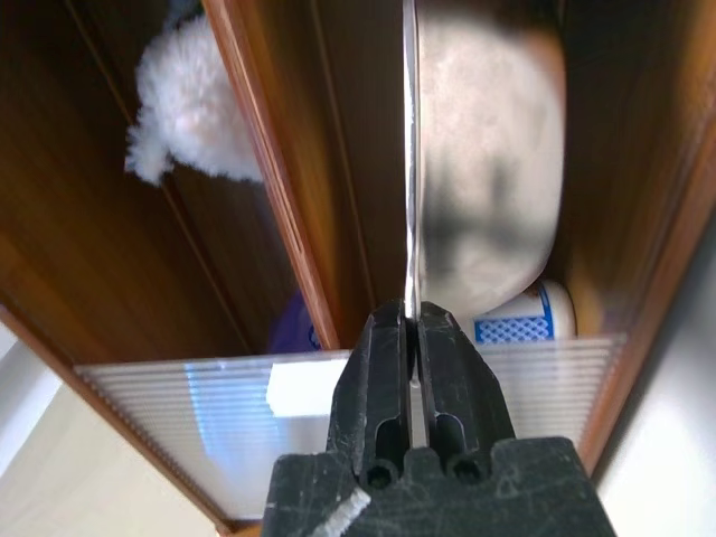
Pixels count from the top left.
Looking through the camera, the spot at pixel (359,412) is about 7.4 cm away.
Out of the spot at pixel (326,455) and the spot at pixel (101,260), the one further from the camera is the spot at pixel (101,260).
The camera sees the spot at pixel (448,406) at a depth of 7.3 cm.
Measured point to point, the spot at pixel (506,424) and the spot at pixel (33,143) are 36.0 cm apart.
Along the camera's viewing axis, the spot at pixel (506,424) is 7.3 cm out.
Between the spot at pixel (33,143) and the spot at pixel (298,222), the one that comes first in depth is the spot at pixel (298,222).
